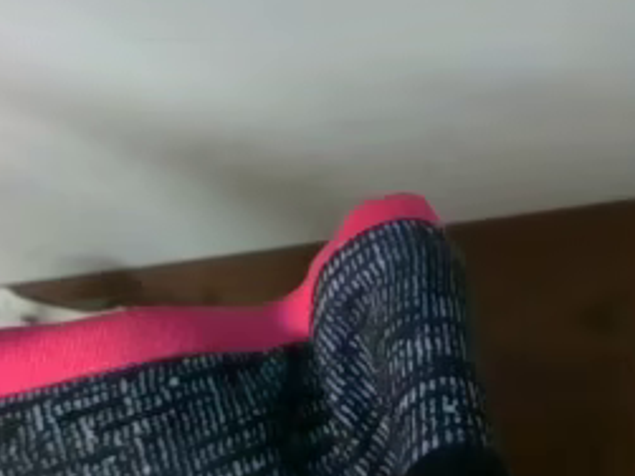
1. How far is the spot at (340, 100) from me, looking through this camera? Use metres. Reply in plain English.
The spot at (340, 100) is at a depth of 0.617 m.
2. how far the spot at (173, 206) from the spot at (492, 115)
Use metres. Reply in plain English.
The distance separating the spot at (173, 206) and the spot at (492, 115) is roughly 0.310 m.
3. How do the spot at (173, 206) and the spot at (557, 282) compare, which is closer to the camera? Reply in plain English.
Of the spot at (173, 206) and the spot at (557, 282), the camera is closer to the spot at (557, 282).
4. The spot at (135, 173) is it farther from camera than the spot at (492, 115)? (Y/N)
Y
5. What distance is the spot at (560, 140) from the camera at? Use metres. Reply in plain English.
The depth of the spot at (560, 140) is 0.611 m.
